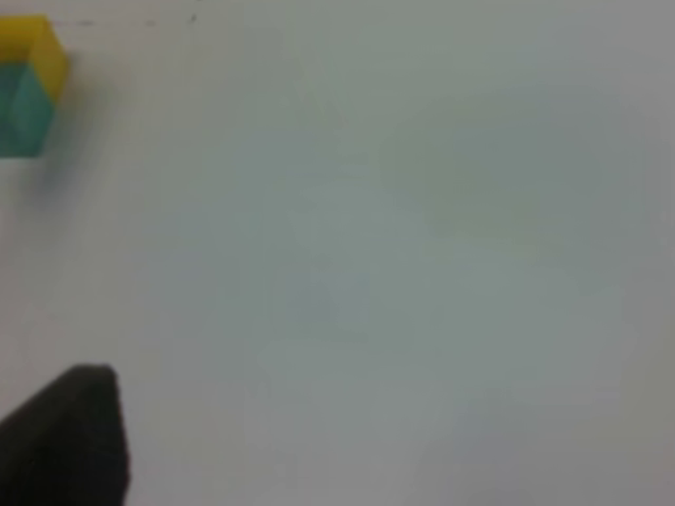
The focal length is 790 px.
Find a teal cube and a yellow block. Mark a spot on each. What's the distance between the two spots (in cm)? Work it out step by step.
Teal cube: at (0, 106), depth: about 41.2 cm
Yellow block: at (7, 39), depth: about 44.1 cm
Gap in the image plane: about 4.2 cm
Depth gap = 44.1 - 41.2 = 2.9 cm
Straight-line distance = sqrt(gap in the image plane^2 + depth gap^2) = sqrt(4.2^2 + 2.9^2) = 5.1 cm
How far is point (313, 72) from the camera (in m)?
0.462
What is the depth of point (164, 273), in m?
0.382
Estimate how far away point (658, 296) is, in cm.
35.9
